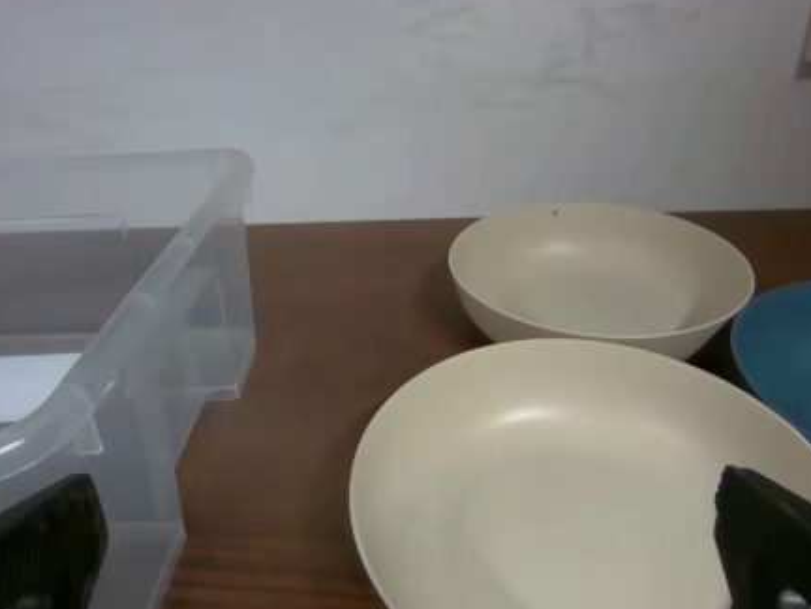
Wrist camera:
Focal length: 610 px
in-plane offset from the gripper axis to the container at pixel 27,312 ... 27cm to the left, 13cm down
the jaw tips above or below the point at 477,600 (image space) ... above
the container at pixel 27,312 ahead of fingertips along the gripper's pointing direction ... 32cm
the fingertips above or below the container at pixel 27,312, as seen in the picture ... below
